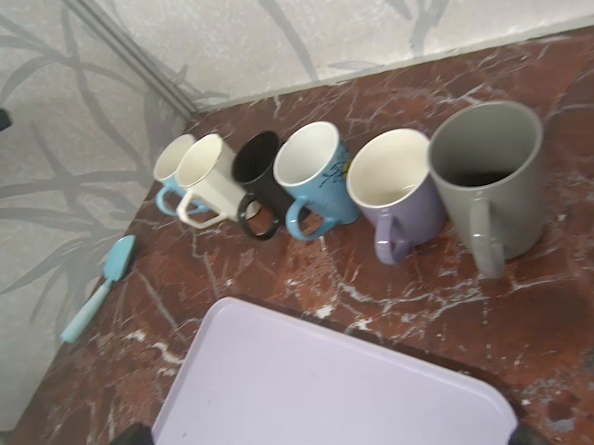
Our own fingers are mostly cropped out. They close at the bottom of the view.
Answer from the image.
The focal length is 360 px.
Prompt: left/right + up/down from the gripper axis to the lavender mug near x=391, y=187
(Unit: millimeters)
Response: right 81 mm, down 47 mm

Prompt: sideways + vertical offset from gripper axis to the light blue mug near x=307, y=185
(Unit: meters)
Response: left 0.013 m, down 0.033 m

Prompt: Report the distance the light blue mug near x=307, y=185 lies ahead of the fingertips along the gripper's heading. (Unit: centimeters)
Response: roughly 29.0 cm

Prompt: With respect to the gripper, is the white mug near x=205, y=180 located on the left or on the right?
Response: left

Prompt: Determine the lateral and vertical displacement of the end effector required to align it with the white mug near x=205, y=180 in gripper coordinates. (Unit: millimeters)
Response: left 150 mm, down 60 mm

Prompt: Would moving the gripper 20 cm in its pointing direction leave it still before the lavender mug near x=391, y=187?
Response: yes

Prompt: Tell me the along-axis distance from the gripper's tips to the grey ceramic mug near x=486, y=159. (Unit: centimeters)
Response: roughly 24.9 cm

